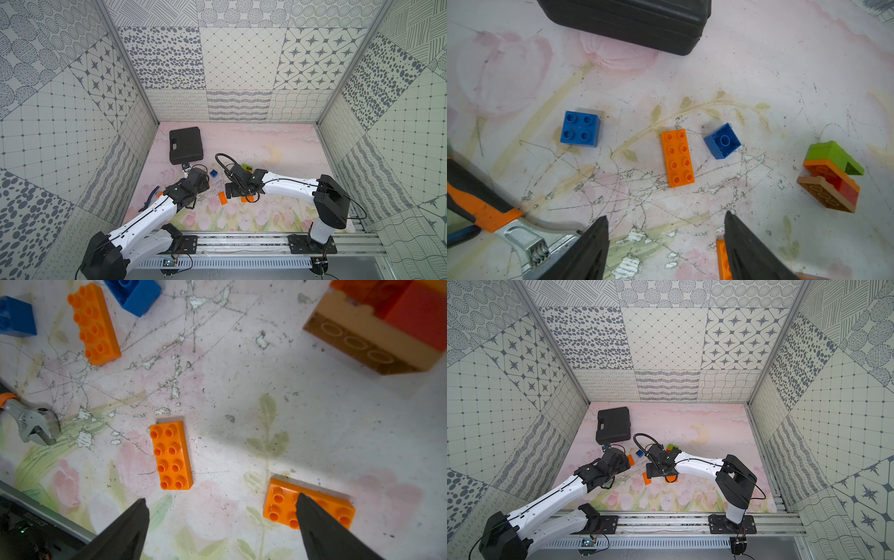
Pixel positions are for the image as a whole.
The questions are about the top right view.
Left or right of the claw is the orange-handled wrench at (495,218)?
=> left
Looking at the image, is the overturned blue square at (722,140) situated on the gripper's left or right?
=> right
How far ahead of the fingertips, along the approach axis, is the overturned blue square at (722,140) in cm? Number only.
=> 11.8
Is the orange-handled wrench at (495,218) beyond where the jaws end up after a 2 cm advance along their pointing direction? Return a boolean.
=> true
